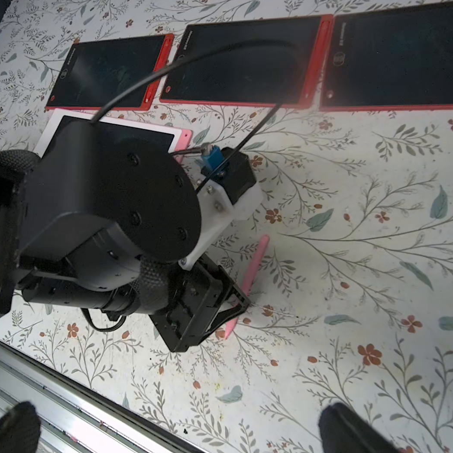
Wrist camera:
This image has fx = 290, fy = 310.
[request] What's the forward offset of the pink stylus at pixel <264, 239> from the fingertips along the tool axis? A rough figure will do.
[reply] Around 10 in to go.
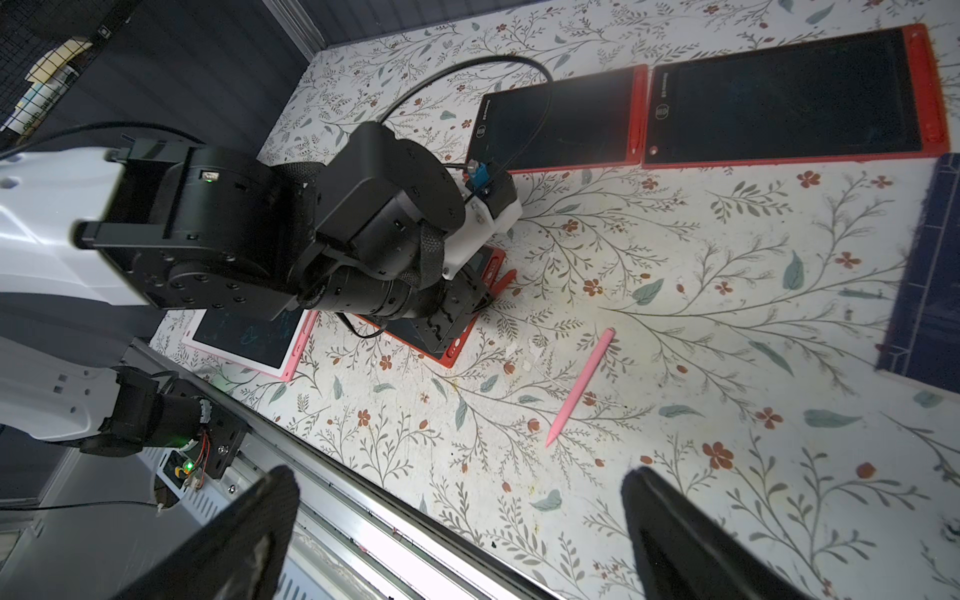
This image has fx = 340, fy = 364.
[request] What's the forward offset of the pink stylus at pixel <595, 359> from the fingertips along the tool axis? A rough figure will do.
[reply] Around 8 in to go.
